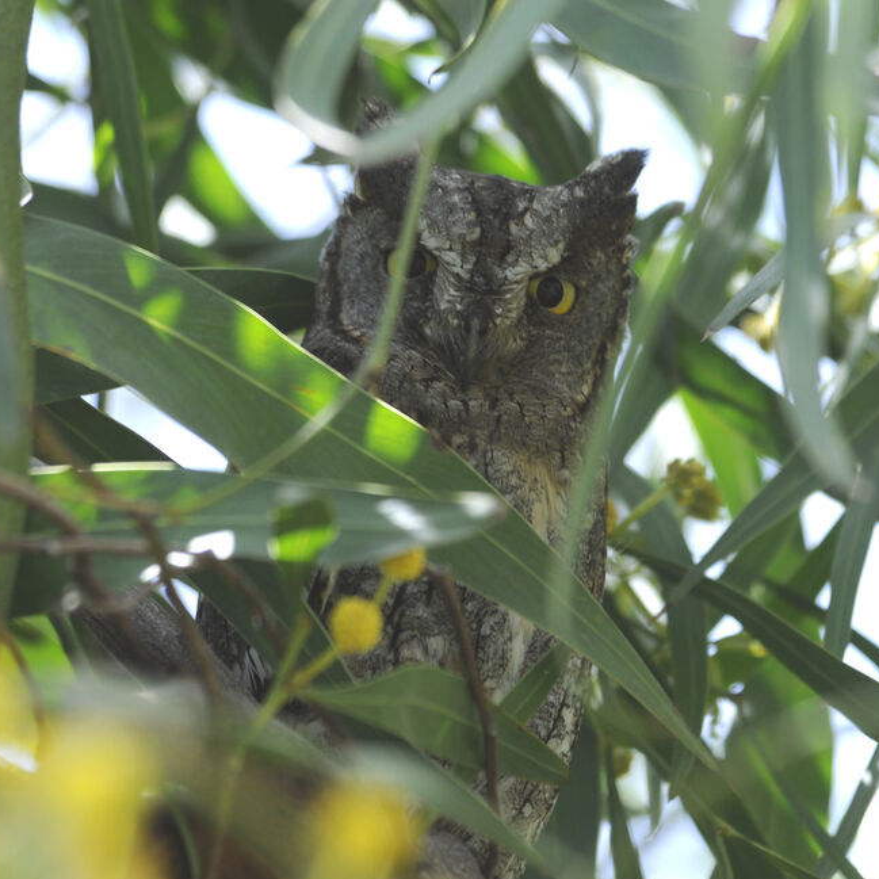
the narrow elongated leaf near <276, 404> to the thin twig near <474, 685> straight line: 6.6 cm
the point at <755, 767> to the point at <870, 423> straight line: 10.1 cm
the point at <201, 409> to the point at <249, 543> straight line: 4.4 cm
